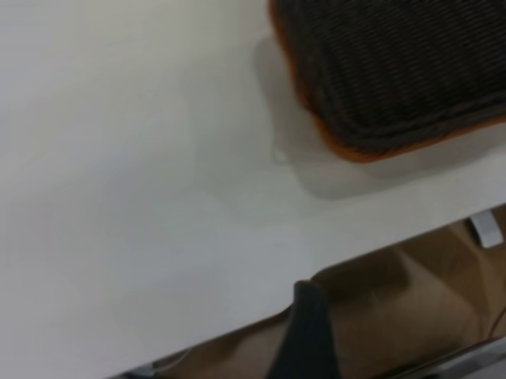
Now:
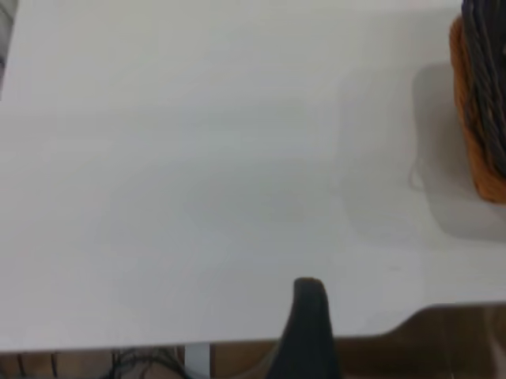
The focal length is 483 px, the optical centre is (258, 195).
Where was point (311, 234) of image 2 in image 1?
[194, 238]
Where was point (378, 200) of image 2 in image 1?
[249, 186]
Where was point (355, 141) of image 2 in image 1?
[213, 133]
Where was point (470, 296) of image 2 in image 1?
[350, 251]
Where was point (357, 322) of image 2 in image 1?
[259, 308]
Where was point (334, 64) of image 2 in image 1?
[171, 57]
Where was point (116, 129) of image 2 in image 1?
out of view
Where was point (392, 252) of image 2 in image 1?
[274, 232]
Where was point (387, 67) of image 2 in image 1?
[224, 48]
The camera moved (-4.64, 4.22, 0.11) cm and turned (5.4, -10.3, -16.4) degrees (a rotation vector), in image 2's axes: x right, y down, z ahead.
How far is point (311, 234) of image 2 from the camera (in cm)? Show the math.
Same point in image 1: (194, 238)
Lens distortion: small
With the camera's turn undone = (194, 238) rotated by (-5.4, 10.3, 16.4) degrees = (264, 276)
Parallax in x = 264 - 311 = -47 px
Pixels from centre = 264 - 258 = 6 px
Depth = (focal length * move right - pixels from centre * move ahead) / parallax = (483 * (-4.64) - 6 * 0.11) / (-47) = (-2241.12 - 0.66) / (-47) = -2241.78 / (-47) = 47.7 cm
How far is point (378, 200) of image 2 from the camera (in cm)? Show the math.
Same point in image 1: (249, 186)
Lens distortion: small
With the camera's turn undone = (249, 186) rotated by (-5.4, 10.3, 16.4) degrees = (332, 242)
Parallax in x = 332 - 378 = -46 px
Pixels from centre = 332 - 258 = 74 px
Depth = (focal length * move right - pixels from centre * move ahead) / parallax = (483 * (-4.64) - 74 * 0.11) / (-46) = (-2241.12 - 8.14) / (-46) = -2249.26 / (-46) = 48.9 cm
